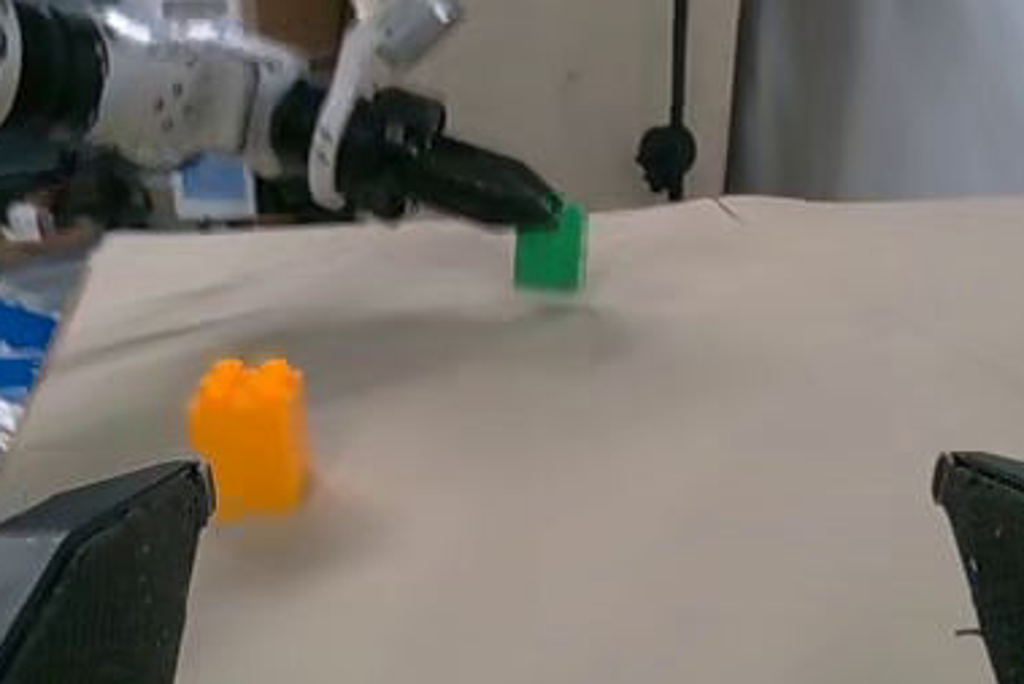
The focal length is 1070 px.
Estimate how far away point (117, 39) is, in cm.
44.3
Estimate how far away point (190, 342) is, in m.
0.473
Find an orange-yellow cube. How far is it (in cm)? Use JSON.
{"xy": [249, 409], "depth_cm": 32.7}
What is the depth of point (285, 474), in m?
0.337
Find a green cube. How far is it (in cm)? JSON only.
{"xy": [549, 252], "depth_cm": 52.8}
